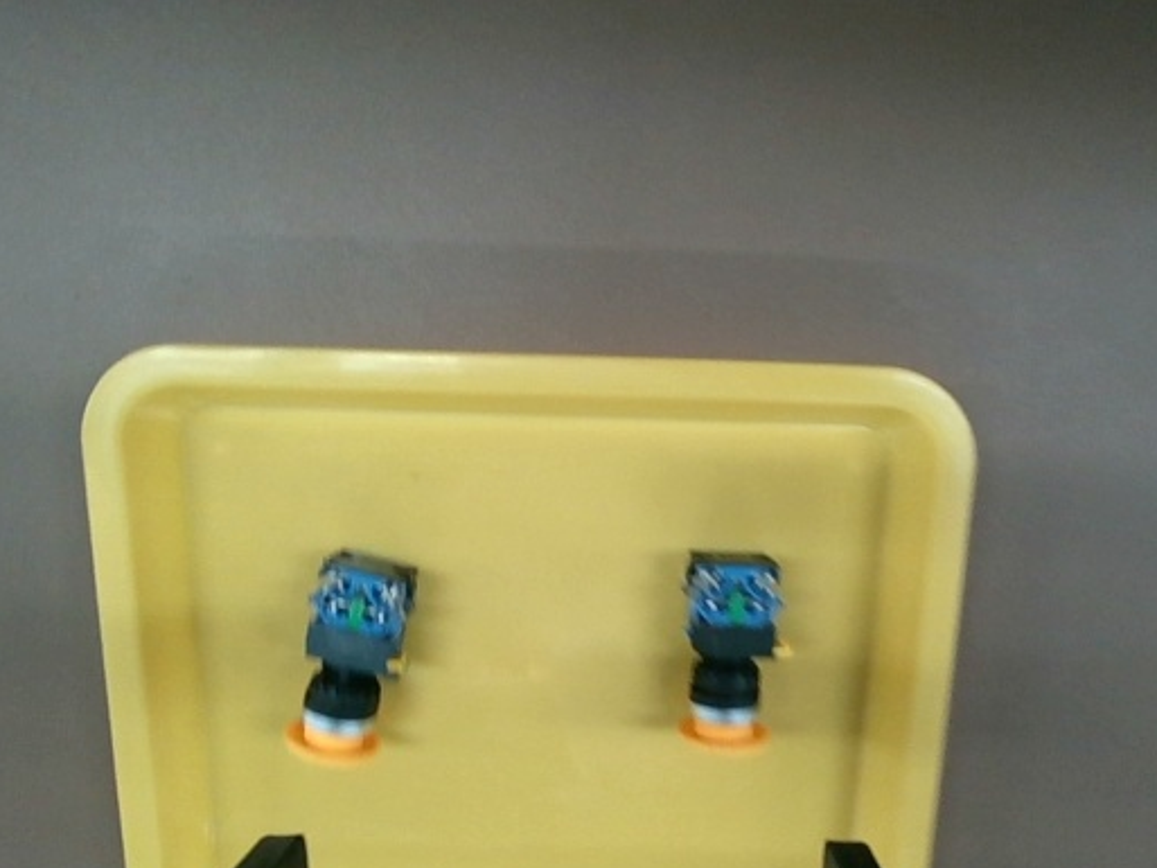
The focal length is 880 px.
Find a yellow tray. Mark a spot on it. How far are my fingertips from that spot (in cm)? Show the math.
Where the fingertips would meet: at (575, 859), depth ~ 16.4 cm
Yellow tray: at (533, 833), depth ~ 39.1 cm
Ahead = object depth - fingertip depth = 39.1 - 16.4 = 22.7 cm
Right of the fingertips ~ -3.4 cm
Down from the fingertips ~ 7.1 cm
Distance = sqrt(ahead**2 + right**2 + down**2) = sqrt(22.7**2 + (-3.4)**2 + 7.1**2) = 24.0 cm
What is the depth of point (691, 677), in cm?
35.9
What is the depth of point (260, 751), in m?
0.38
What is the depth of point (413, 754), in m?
0.38
